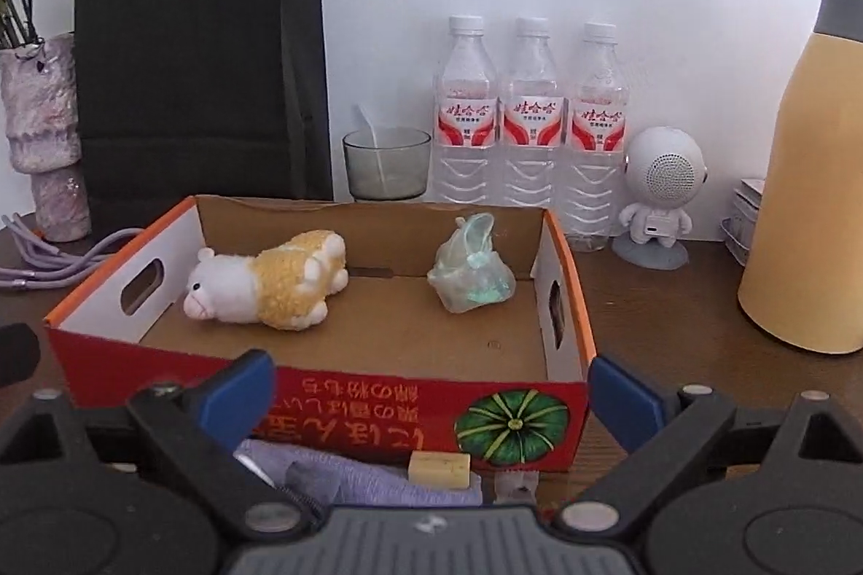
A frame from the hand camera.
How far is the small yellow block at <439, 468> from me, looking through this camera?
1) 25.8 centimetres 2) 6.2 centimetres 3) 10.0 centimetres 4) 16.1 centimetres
1
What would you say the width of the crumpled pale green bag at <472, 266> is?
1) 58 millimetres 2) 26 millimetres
1
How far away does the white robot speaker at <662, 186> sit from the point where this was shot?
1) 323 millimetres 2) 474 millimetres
2
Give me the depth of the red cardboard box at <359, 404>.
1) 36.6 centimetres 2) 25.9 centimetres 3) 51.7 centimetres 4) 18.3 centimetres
2
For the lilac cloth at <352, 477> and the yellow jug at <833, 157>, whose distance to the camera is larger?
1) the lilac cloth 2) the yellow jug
2
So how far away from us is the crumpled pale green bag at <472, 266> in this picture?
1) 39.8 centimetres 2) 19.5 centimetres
1
